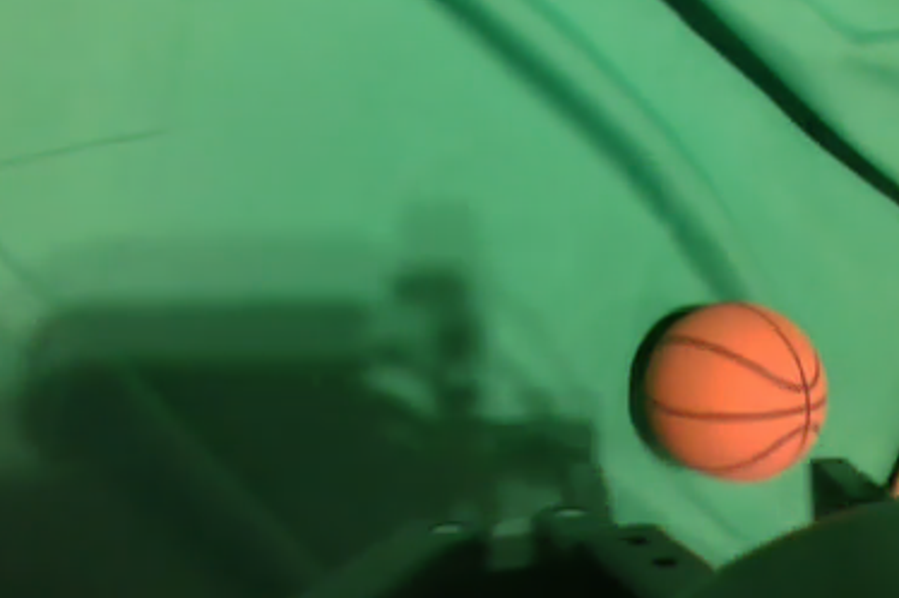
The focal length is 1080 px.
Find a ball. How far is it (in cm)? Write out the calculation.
Position in the image: (734, 366)
Edge pixels: (647, 392), (825, 392)
Size in the image = 825 - 647 = 178 px
Real size ~ 5.8 cm
Depth = focal length * real size / size in the image = 1080 * 5.8 / 178 = 35.2 cm
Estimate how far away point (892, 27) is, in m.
0.403
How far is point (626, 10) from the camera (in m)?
0.373
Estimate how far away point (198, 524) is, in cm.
34.2
